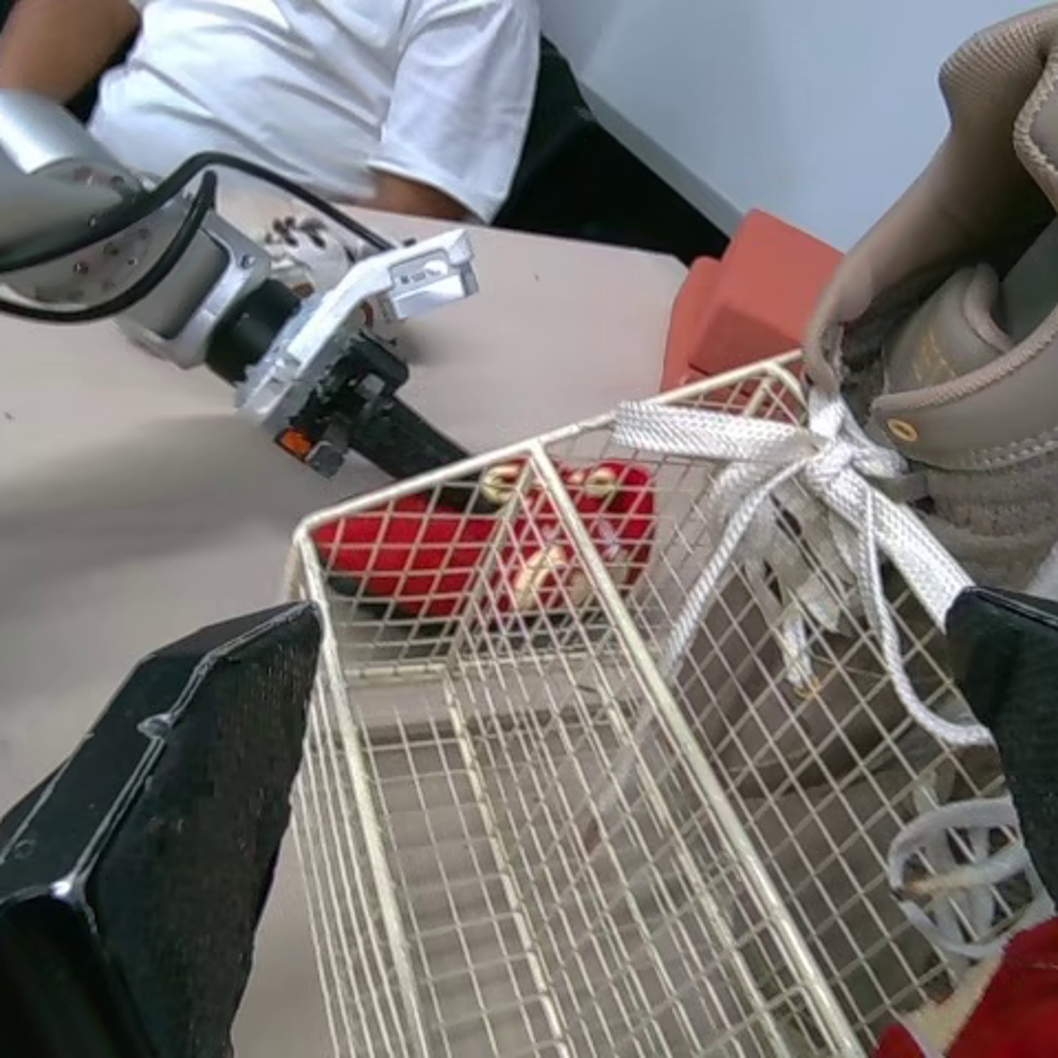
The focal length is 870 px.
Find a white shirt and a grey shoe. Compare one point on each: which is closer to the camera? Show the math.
White shirt: at (325, 89), depth ≈ 81.6 cm
Grey shoe: at (1043, 325), depth ≈ 18.1 cm
Comparison: 18.1 < 81.6
Answer: grey shoe
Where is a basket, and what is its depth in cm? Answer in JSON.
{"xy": [505, 743], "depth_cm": 33.4}
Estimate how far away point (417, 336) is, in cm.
52.0
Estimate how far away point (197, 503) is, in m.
0.371
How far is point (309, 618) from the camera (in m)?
0.098
